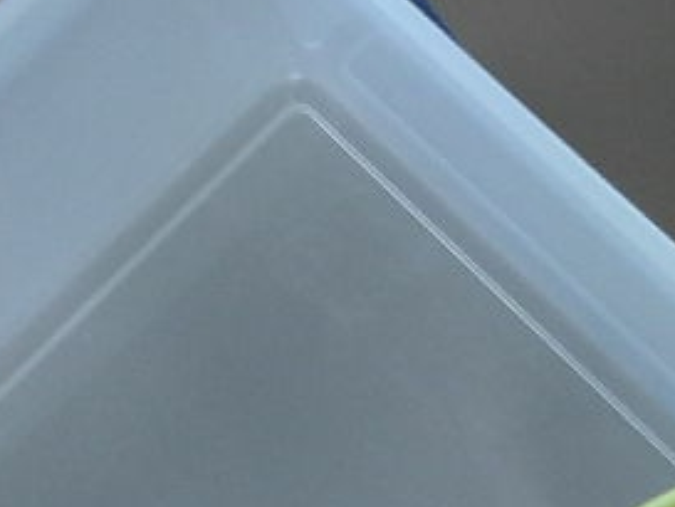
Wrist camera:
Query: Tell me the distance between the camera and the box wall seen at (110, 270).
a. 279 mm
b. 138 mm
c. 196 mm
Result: a
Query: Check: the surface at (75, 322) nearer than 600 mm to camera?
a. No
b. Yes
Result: b
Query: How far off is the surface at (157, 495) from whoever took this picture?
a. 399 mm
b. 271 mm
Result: b
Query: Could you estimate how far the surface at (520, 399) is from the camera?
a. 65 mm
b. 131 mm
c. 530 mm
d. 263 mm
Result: d
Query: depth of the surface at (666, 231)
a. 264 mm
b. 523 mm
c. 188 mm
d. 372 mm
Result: a
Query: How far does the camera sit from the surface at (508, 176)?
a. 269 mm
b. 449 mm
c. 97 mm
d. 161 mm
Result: a
